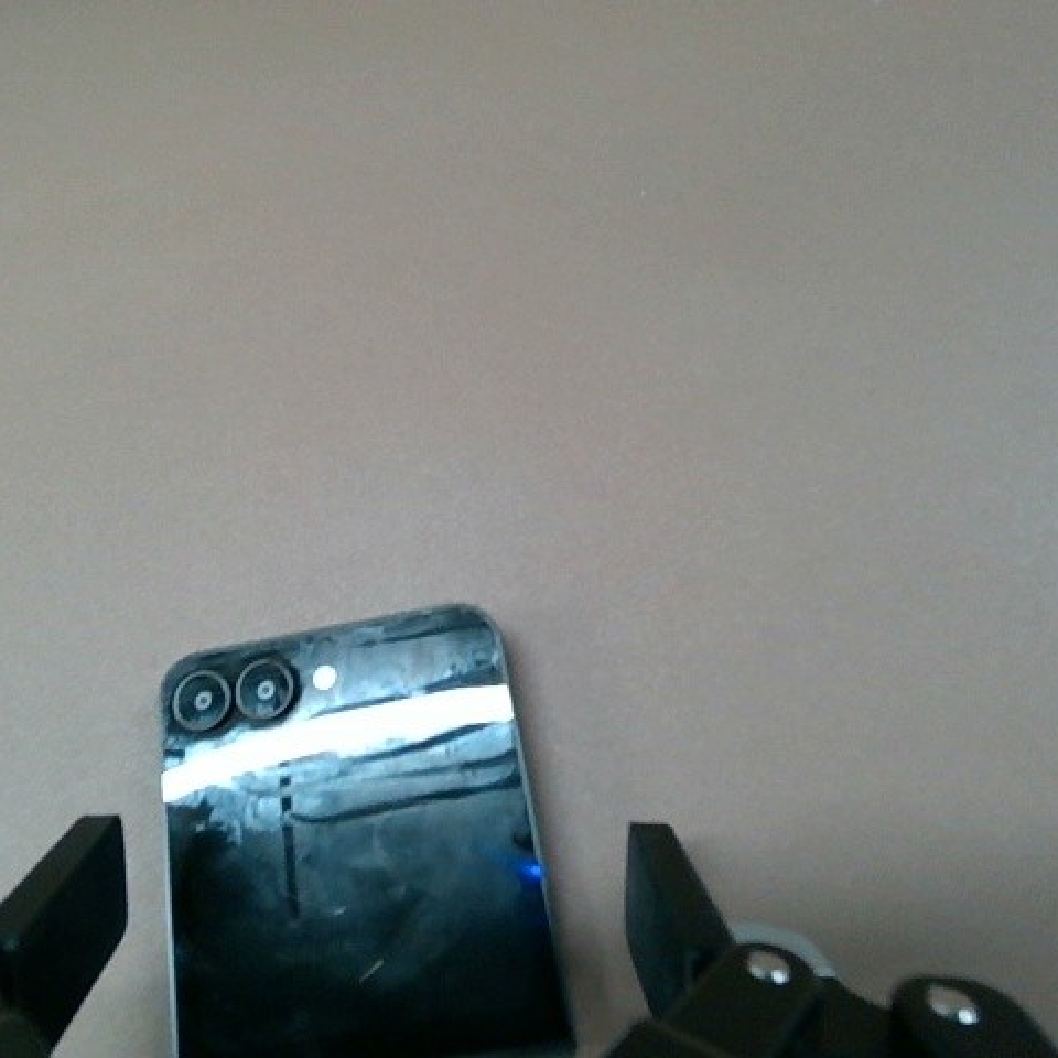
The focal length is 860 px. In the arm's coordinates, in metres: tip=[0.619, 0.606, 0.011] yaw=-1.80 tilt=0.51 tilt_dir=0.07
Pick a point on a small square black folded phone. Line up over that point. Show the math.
Small square black folded phone: pixel (355, 882)
Spot straight below the gripper: (383, 842)
Offset right in the picture: about -0.004 m
Offset up in the picture: about -0.007 m
Picture right, in the arm's axes = (cos(yaw), sin(yaw)) = (cos(-1.80), sin(-1.80)) = (-0.227, -0.974)
Picture up, in the arm's axes = (-sin(yaw), cos(yaw)) = (0.974, -0.227)
Move = offset right * picture right + offset up * picture up = -0.004 * (-0.227, -0.974) + (-0.007) * (0.974, -0.227) = (-0.006, 0.005) m
New position = tip + move = (0.619, 0.606) + (-0.006, 0.005) = (0.613, 0.611) m
Length of the move = sqrt((-0.006)^2 + 0.005^2) = 0.008 m
Lined up before the move (within 0.02 m)? 0.008 < 0.02, so yes
